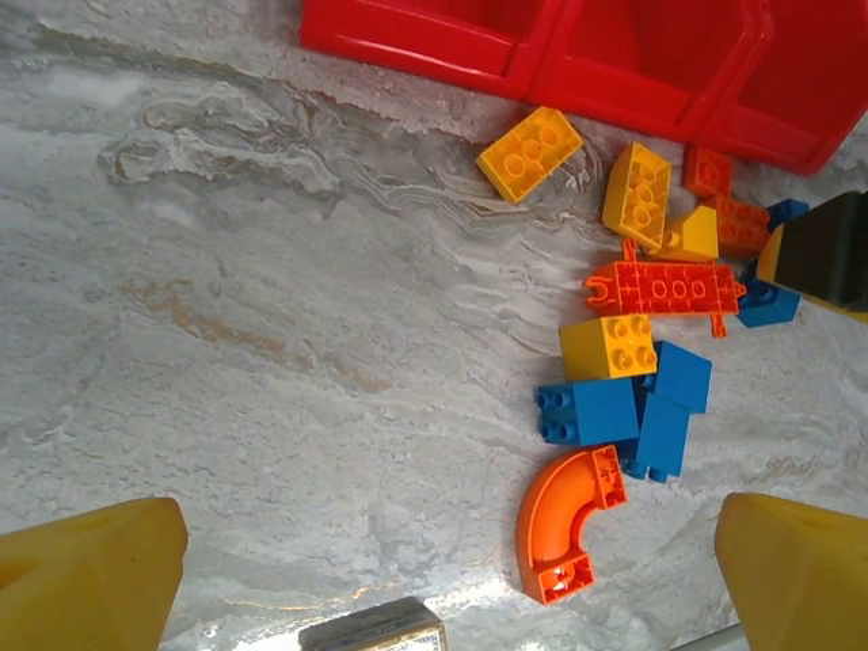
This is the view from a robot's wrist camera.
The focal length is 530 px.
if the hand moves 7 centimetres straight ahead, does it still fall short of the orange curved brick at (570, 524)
Yep

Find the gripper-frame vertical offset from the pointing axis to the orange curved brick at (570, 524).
Down: 142 millimetres

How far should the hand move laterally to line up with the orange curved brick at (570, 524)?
Right: 65 millimetres

